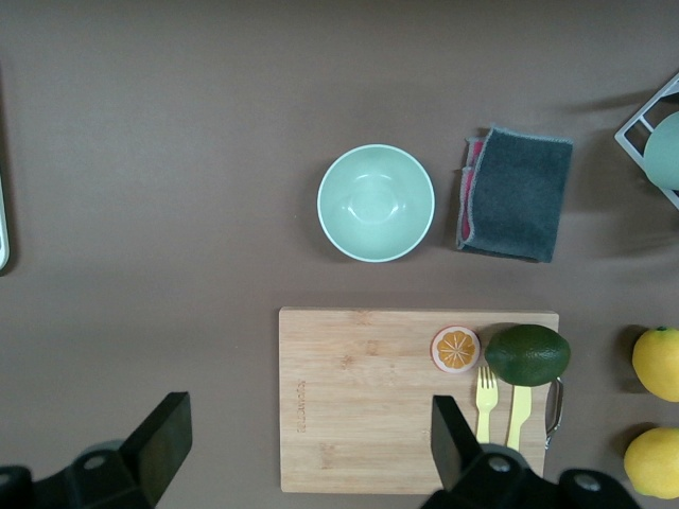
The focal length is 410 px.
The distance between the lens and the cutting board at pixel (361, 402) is 49.4 cm.
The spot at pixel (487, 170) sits 44.9 cm from the camera.
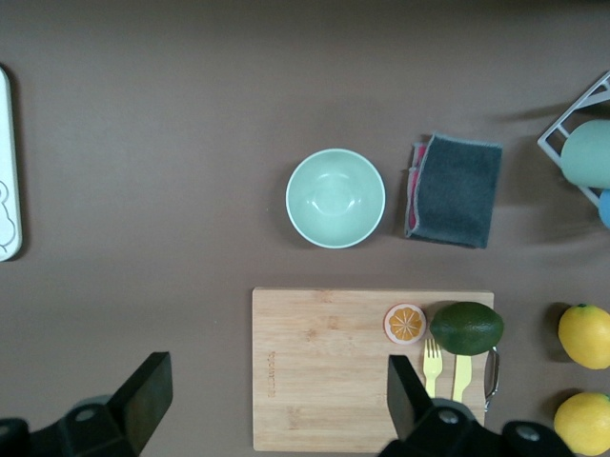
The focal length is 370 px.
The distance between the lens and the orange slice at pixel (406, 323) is 49.9 cm.
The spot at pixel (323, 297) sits 49.9 cm from the camera.
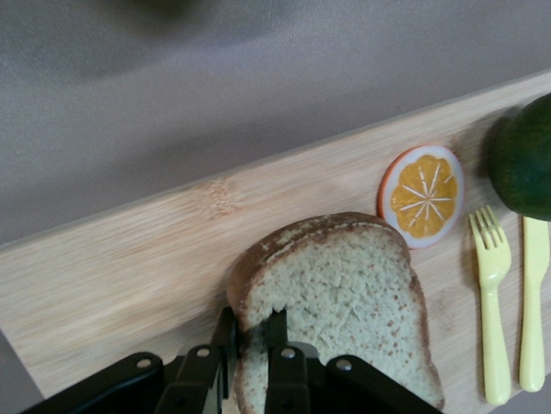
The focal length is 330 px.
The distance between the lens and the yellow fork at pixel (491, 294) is 21.4 cm.
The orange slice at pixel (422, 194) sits 18.3 cm from the camera.
